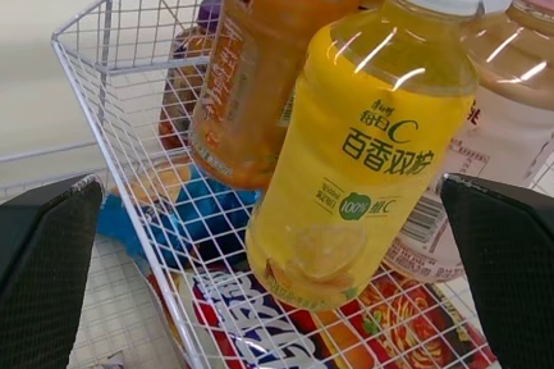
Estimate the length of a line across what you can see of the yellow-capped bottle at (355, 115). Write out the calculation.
Actual span: about 5.3 cm
Edges: (296, 96), (446, 146)
Apparent span = sqrt((446 - 296)^2 + (146 - 96)^2) = 158 px
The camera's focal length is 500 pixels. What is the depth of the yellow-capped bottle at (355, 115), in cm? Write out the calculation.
Distance from the camera = focal length * actual span / apparent span = 500 * 5.3 / 158 = 16.8 cm
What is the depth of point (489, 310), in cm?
8.0
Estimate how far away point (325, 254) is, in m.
0.19
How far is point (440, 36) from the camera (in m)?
0.15
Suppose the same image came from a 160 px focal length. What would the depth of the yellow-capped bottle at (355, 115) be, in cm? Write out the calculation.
Distance from the camera = focal length * actual span / apparent span = 160 * 5.3 / 158 = 5.4 cm
